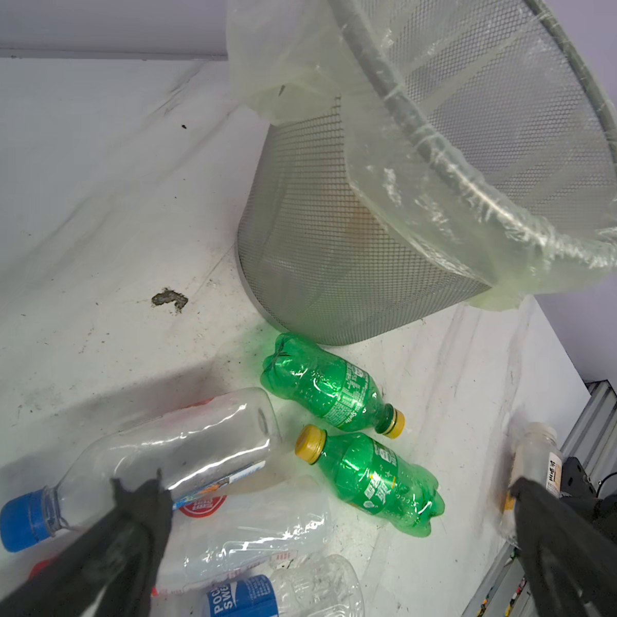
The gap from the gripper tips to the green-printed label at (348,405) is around 246 mm.
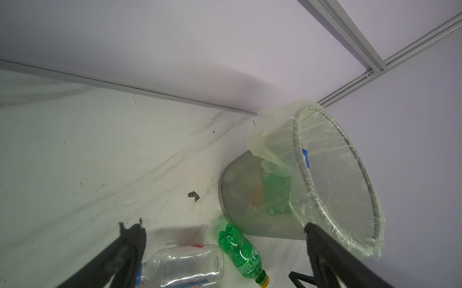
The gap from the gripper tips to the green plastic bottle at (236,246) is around 332 mm.
